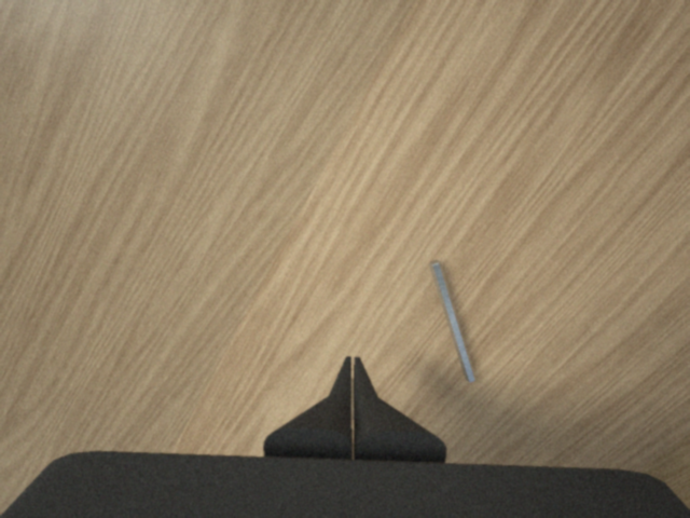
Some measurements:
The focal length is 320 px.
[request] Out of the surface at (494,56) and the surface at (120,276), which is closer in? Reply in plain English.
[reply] The surface at (494,56), it seems.
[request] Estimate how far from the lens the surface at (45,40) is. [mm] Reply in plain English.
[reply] Estimated at 119 mm.
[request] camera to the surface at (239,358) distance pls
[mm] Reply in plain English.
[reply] Roughly 166 mm from the viewpoint.
